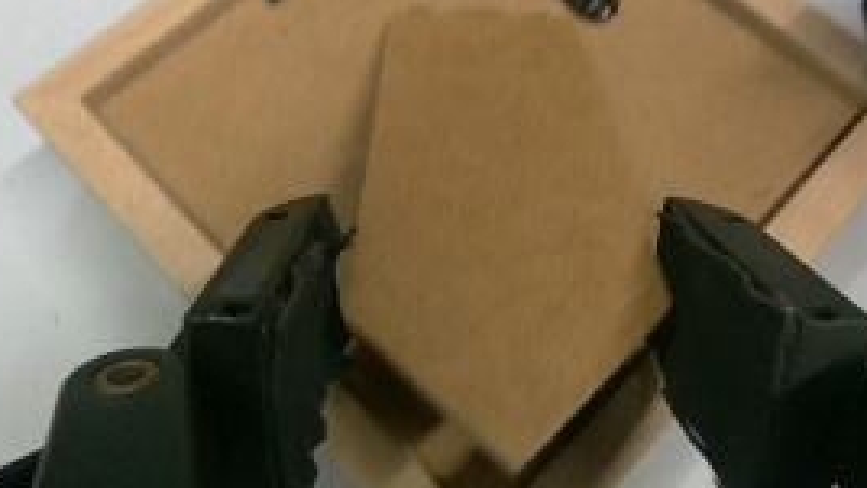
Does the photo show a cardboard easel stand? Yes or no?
yes
